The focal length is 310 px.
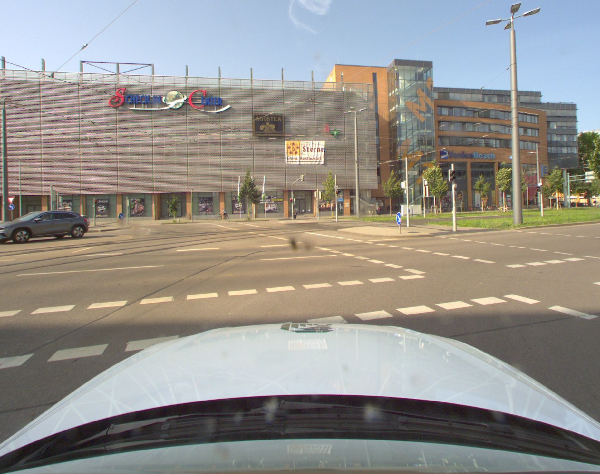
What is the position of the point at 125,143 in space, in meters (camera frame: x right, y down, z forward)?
(-27.64, -14.71, 48.34)

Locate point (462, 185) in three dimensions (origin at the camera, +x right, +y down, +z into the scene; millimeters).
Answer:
(34330, -10779, 65031)

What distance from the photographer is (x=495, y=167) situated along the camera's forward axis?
220ft

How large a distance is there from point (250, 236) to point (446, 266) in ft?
33.5

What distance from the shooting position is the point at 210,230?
855 inches

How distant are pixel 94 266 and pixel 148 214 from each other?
46550 mm

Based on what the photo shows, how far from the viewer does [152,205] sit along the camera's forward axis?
5057 centimetres

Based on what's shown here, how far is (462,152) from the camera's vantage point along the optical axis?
2512 inches

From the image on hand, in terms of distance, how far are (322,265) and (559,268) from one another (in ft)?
17.7

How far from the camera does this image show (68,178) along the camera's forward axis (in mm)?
47568

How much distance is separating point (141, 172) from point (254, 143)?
18467 millimetres

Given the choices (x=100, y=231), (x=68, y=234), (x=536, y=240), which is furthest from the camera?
(x=100, y=231)

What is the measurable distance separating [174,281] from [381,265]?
472 cm

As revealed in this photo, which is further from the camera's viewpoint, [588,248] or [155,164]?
[155,164]

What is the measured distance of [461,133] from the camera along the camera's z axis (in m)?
63.7

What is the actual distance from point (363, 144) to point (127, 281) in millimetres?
55203

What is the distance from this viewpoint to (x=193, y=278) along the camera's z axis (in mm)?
6568

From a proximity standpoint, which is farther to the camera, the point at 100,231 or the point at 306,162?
the point at 306,162

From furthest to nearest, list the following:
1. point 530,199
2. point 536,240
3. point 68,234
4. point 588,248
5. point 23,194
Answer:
point 530,199 > point 23,194 > point 68,234 > point 536,240 > point 588,248

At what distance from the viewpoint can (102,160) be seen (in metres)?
48.4

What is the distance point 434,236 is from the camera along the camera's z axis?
1418cm

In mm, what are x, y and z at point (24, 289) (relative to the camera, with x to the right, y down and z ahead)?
(-5162, 951, 5998)

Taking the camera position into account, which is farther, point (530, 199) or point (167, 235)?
point (530, 199)
